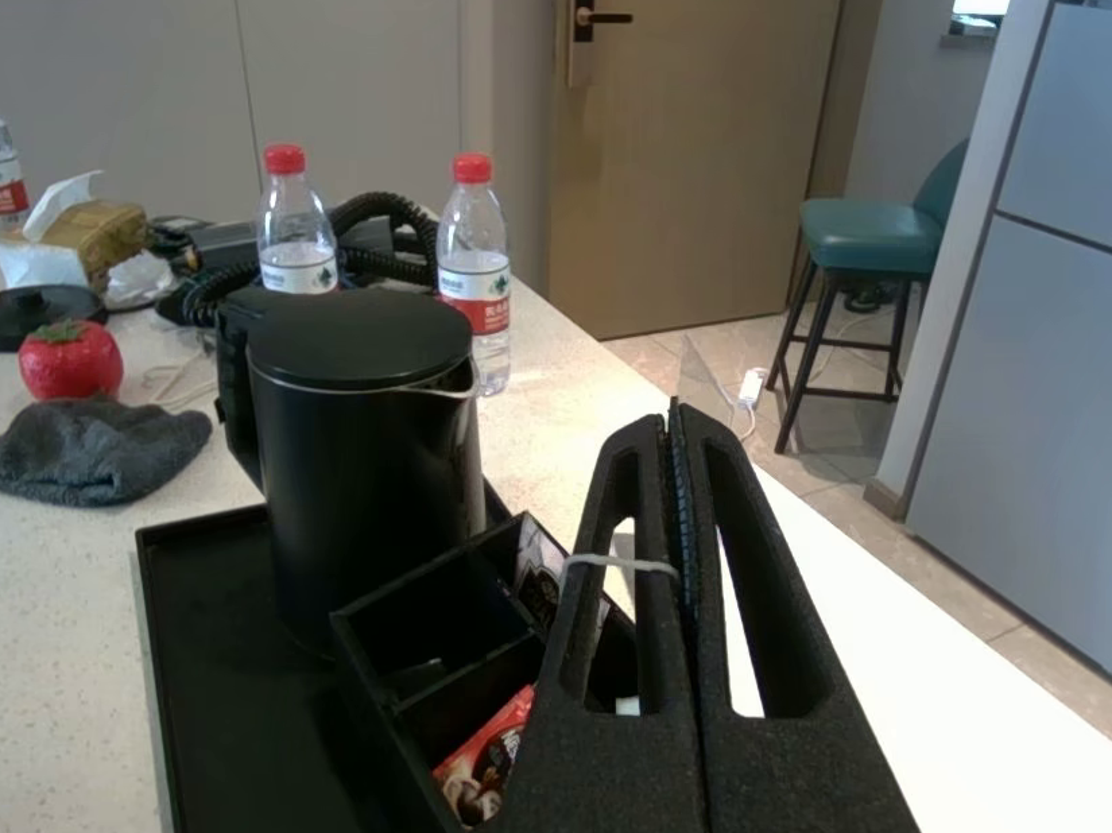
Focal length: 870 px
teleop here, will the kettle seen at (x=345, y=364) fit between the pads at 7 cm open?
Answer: No.
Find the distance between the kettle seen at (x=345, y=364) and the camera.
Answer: Depth: 43.0 cm.
